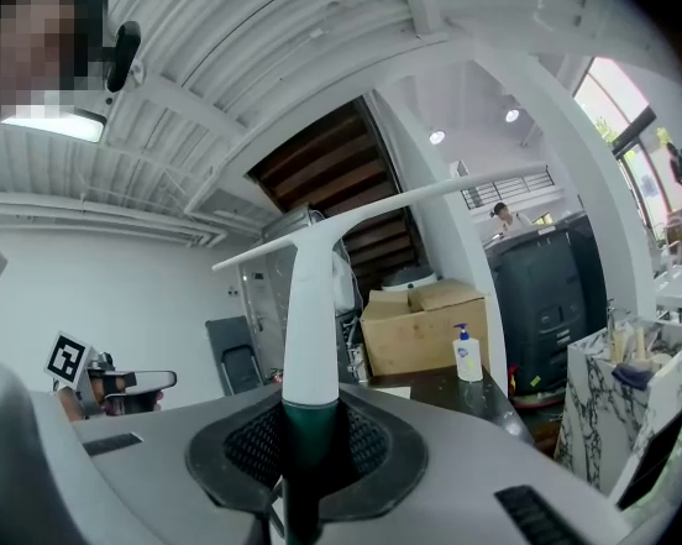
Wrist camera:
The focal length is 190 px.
distance pixel (356, 329) and pixel (457, 203)
Use metres. Tell me briefly.
Roughly 0.98 meters.
Find the distance between pixel (177, 330) and the camera. Use metres. Tell me briefly.
Estimated at 1.62 meters.
Which is more close to camera, pixel (457, 203) or pixel (189, 372)? Answer in a sentence.
The nearer one is pixel (457, 203).
the depth at pixel (356, 329), in metres? Answer in a sentence.
It's about 1.25 meters away.
